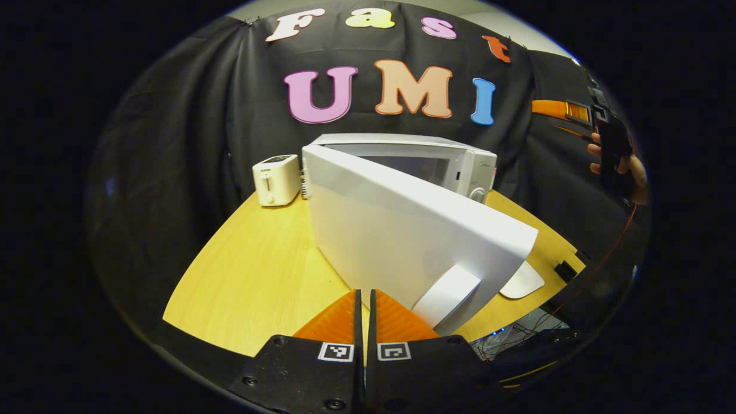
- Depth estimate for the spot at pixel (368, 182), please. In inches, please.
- Approximately 6.5 inches.
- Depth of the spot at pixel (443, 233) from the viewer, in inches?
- Depth: 4.5 inches.
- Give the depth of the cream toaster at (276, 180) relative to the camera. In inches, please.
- Its depth is about 20.9 inches.
